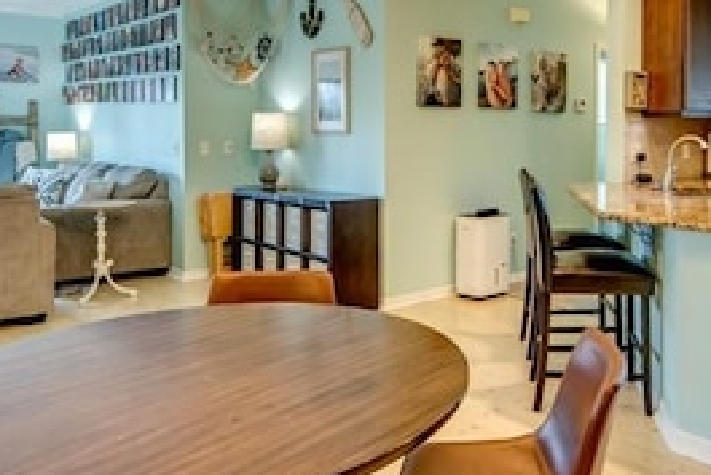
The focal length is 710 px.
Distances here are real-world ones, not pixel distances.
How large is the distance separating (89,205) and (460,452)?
4.81 meters

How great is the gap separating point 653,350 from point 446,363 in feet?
6.41

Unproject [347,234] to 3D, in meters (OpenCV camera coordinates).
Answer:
(-0.02, -0.04, 4.81)

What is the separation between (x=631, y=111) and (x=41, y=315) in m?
4.00

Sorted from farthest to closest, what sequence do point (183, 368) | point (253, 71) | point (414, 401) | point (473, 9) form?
point (253, 71), point (473, 9), point (183, 368), point (414, 401)

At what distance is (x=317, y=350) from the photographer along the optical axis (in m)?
1.82

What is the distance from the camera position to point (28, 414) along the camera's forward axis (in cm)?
152

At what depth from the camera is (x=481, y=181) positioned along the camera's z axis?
17.7 feet

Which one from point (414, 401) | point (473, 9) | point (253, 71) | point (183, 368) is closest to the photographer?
point (414, 401)

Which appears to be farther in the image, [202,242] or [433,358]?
[202,242]

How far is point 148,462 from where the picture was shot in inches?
50.6

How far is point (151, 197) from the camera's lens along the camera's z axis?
6299 millimetres

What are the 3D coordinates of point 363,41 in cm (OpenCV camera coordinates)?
(8, -140, 491)

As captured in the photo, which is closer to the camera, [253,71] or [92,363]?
[92,363]

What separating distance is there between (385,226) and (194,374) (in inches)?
130

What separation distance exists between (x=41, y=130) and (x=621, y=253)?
301 inches

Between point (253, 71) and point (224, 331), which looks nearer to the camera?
point (224, 331)

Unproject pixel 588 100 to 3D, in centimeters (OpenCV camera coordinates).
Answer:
(208, -121, 593)

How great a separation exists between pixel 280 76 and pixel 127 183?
1583 millimetres

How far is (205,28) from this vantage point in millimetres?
5860

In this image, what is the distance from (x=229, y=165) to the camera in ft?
20.4

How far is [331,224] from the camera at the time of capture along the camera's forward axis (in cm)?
475

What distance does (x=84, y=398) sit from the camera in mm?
1593
